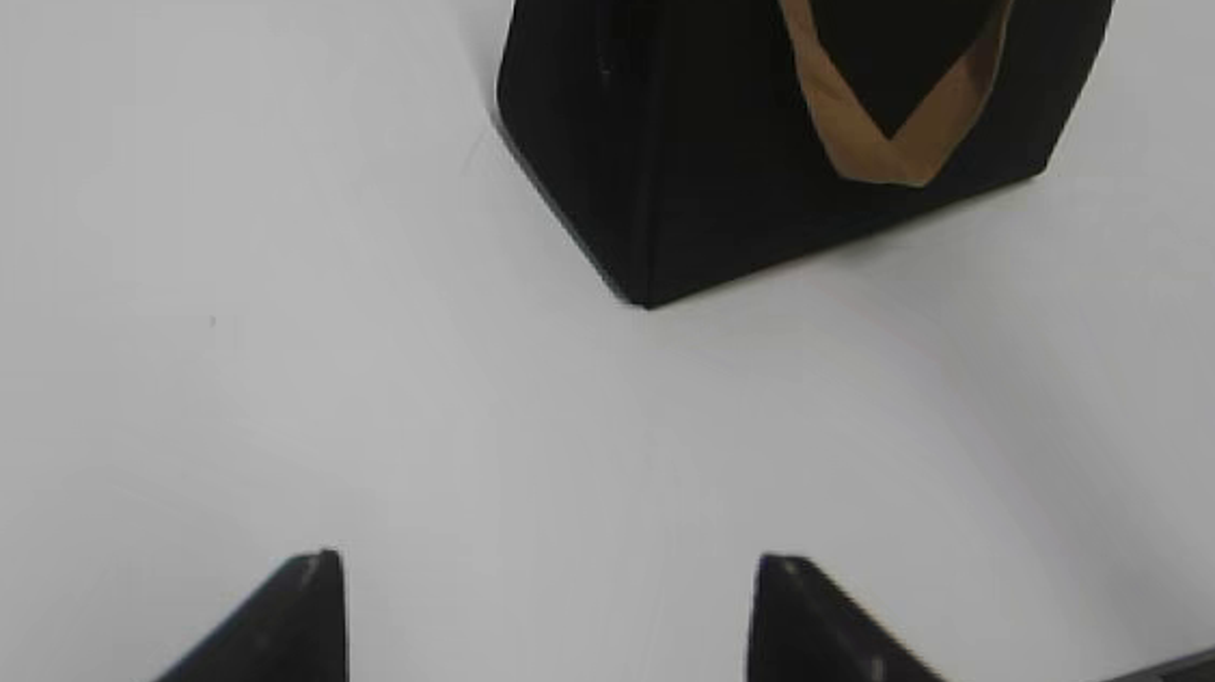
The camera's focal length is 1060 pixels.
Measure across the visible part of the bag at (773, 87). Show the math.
Real size ≈ 27.5 cm
Opposite edges: (497, 87), (1082, 87)
Size in the image = 1082 - 497 = 585 px
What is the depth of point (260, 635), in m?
0.095
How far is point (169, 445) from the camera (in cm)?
40.9
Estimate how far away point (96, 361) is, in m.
0.434
